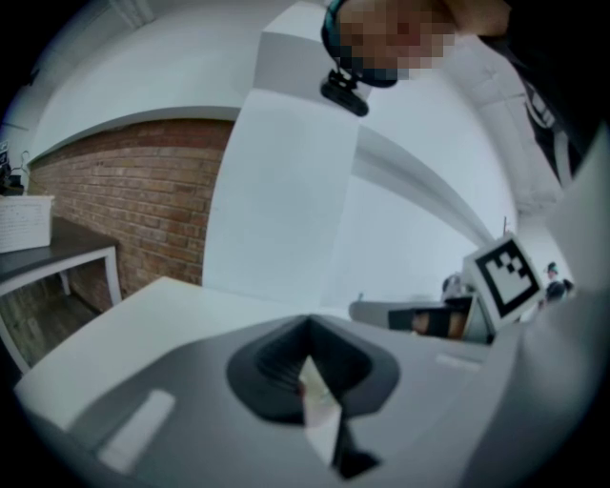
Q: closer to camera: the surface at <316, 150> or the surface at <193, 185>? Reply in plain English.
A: The surface at <316, 150> sits closer.
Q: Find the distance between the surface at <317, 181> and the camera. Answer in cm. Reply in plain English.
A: I'd estimate 42 cm.
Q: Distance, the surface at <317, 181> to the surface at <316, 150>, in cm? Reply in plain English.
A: approx 10 cm
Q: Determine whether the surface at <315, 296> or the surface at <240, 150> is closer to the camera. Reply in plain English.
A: That would be the surface at <240, 150>.
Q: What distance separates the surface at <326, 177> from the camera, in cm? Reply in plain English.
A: Approximately 42 cm.
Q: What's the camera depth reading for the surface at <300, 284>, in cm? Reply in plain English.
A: 46 cm or so.
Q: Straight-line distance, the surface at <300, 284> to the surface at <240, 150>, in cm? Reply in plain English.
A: It's about 47 cm.
